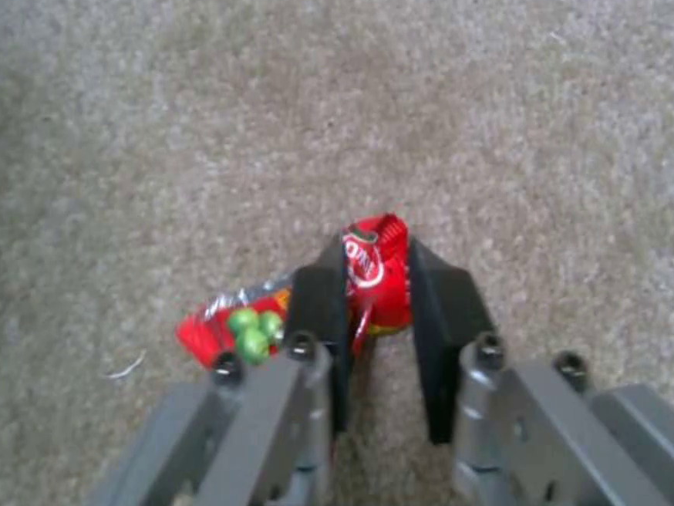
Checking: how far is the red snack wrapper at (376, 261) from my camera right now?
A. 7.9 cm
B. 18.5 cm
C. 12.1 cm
C.
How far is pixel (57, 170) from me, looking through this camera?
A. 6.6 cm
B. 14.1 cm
B.
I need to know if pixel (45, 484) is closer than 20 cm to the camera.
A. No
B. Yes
B.
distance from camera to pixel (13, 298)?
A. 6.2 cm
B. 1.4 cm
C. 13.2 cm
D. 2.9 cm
C.
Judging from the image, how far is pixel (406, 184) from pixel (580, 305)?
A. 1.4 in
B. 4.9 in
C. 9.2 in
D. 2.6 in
D.
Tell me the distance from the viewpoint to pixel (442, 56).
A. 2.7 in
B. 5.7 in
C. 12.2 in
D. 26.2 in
B.
